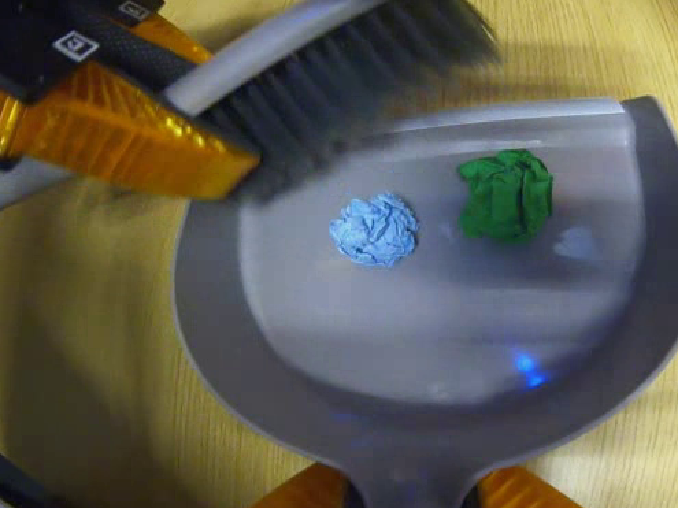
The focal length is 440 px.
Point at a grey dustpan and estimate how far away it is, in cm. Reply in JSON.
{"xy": [463, 359], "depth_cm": 15.9}
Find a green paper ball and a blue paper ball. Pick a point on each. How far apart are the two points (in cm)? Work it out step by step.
Green paper ball: pixel (507, 195), depth ≈ 16.2 cm
Blue paper ball: pixel (375, 230), depth ≈ 17.7 cm
Offset in the image plane ≈ 5.3 cm
Depth offset = 17.7 − 16.2 = 1.5 cm
Straight-line distance = √(offset in the image plane² + depth offset²) = √(5.3² + 1.5²) = 5.5 cm
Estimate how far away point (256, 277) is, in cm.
18.6
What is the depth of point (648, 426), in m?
0.129
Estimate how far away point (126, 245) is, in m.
0.216
